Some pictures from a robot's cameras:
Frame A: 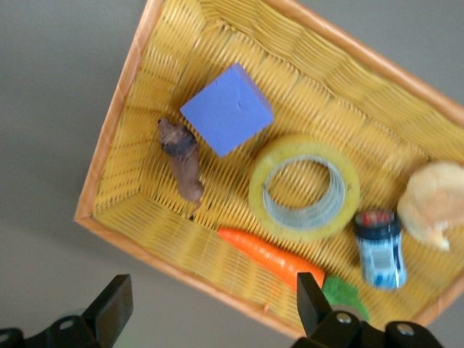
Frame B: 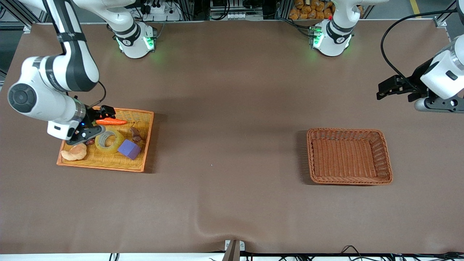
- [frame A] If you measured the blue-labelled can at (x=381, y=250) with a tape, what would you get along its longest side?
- 8.9 centimeters.
